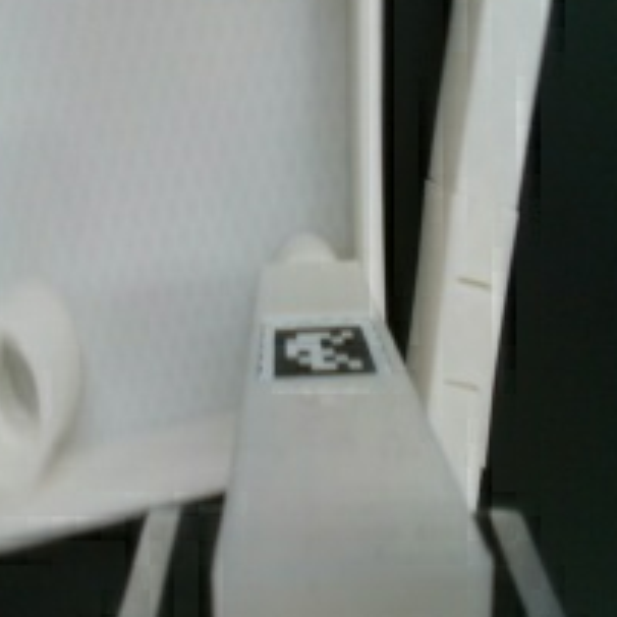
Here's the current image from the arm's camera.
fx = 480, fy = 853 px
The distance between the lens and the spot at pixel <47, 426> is 17.0 centimetres.
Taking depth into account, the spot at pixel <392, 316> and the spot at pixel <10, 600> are 16.8 centimetres apart.
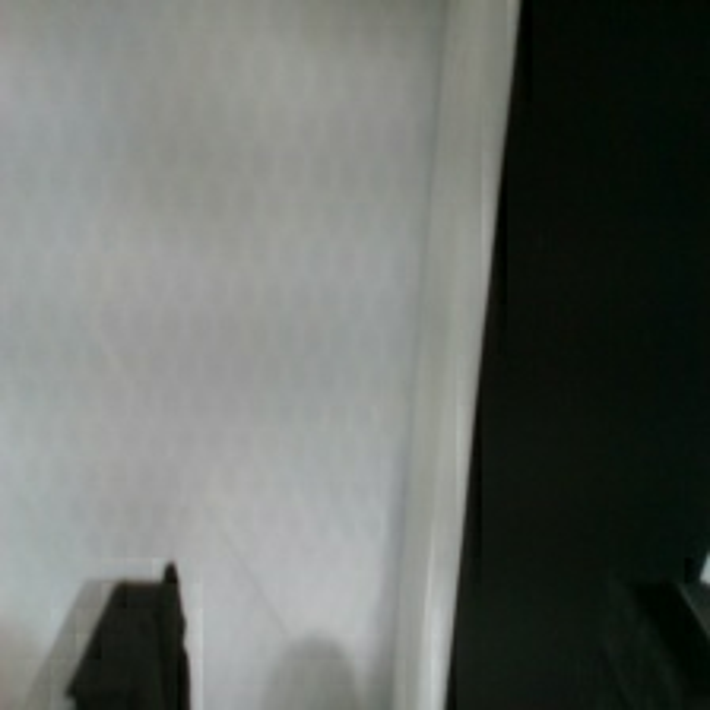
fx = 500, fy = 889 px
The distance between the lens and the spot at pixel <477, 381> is 14.0 centimetres.
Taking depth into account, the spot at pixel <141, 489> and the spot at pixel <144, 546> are 1.0 centimetres apart.
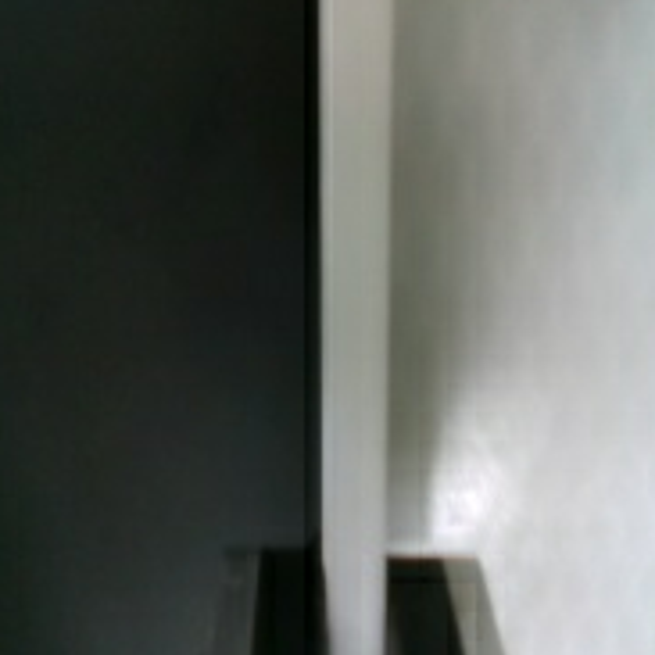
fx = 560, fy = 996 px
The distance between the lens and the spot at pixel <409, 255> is 8.2 centimetres.
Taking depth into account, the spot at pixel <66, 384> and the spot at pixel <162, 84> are 4.1 centimetres apart.
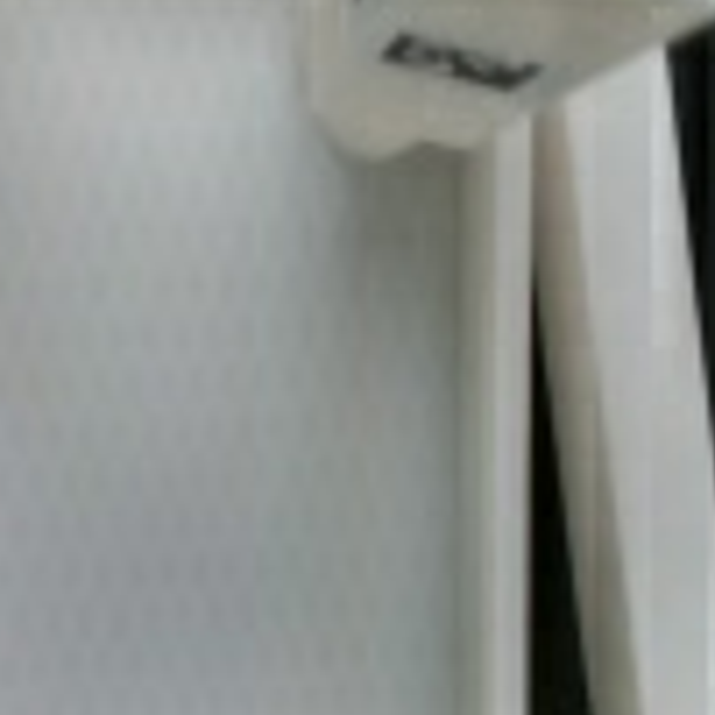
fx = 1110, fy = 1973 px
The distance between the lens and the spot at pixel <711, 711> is 22.4 centimetres.
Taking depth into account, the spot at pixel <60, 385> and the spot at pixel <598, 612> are 11.4 centimetres apart.
